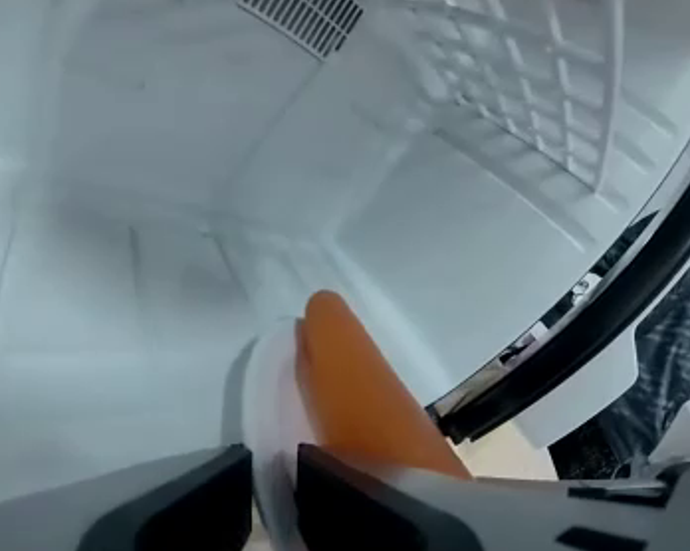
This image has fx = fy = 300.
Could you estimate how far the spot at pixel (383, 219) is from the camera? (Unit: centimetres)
approx. 32.4 cm

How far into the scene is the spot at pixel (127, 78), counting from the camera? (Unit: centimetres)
approx. 13.0 cm

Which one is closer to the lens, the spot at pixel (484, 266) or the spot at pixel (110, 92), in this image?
the spot at pixel (110, 92)

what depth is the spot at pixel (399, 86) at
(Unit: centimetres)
approx. 25.5 cm

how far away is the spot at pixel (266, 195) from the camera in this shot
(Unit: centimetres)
approx. 25.1 cm

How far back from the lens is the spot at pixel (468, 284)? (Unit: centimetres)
approx. 27.1 cm

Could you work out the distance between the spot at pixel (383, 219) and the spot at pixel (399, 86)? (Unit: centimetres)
approx. 13.1 cm

